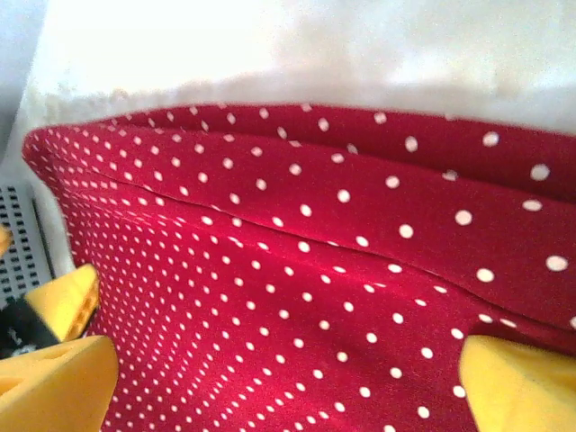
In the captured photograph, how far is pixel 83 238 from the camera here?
0.28m

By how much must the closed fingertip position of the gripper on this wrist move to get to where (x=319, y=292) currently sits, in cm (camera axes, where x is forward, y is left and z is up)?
(3.6, -1.1, 0.9)

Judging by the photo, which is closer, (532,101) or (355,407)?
(532,101)

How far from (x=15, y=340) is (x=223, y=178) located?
265 millimetres

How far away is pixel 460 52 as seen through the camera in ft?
0.29

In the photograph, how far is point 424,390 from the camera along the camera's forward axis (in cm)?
10.6

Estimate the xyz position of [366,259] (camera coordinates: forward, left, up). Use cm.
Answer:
(10.6, -2.4, -1.2)

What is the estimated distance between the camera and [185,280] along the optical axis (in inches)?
7.52

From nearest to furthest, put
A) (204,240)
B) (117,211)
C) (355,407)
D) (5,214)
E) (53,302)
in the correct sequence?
(355,407), (204,240), (117,211), (53,302), (5,214)

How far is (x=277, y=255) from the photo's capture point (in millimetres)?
137

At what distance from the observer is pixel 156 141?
159 mm

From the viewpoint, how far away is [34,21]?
304 mm

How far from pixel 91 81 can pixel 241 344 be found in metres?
0.22

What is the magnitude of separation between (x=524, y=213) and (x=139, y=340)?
0.24 metres

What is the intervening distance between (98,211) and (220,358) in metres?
0.14

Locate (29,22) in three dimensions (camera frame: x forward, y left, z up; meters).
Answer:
(0.306, 0.226, 0.172)

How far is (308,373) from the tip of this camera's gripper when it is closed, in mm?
52

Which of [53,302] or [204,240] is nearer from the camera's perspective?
[204,240]

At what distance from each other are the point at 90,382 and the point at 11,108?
1.571 ft

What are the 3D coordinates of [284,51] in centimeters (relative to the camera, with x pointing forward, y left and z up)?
(12.8, 0.1, 6.1)

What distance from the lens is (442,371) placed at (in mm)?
101

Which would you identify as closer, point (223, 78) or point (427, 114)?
point (427, 114)

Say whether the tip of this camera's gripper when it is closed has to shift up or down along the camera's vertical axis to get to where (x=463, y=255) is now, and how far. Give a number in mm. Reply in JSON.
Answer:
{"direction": "up", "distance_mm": 27}

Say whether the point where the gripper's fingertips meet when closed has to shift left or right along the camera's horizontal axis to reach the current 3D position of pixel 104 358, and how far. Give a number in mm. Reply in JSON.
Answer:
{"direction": "left", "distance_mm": 46}

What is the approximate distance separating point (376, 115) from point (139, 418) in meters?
0.29

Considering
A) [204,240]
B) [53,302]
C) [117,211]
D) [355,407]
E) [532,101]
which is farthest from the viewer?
[53,302]

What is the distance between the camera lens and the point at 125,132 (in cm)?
17.6
